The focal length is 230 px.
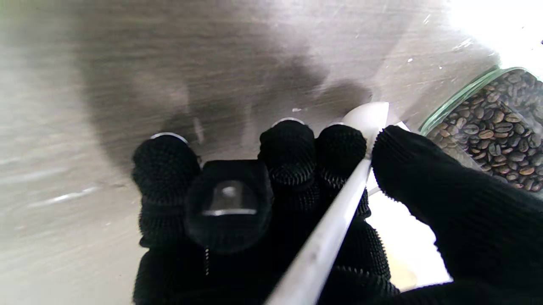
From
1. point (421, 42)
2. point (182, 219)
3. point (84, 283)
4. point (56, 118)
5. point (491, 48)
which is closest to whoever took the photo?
point (56, 118)

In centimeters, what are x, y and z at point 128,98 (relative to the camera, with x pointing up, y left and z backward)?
(1.3, 3.9, -6.0)

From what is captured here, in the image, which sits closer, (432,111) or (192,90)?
(192,90)

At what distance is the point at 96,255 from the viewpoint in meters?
0.12

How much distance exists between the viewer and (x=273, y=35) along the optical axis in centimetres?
6.7

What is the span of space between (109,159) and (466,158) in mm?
269

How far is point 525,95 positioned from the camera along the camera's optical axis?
18.8cm

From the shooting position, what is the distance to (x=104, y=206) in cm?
9.0

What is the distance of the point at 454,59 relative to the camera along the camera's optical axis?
0.15 metres

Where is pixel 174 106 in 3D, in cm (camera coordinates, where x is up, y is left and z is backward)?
(1.3, 3.1, -7.0)

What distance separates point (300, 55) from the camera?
79 mm

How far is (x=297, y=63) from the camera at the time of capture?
0.267 feet

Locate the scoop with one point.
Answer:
(339, 212)

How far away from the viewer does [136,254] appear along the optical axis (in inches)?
5.62

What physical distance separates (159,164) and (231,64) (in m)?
0.04

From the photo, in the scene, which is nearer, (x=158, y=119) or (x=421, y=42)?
(x=158, y=119)

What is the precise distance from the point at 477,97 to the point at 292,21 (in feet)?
0.71

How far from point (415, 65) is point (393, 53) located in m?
0.03
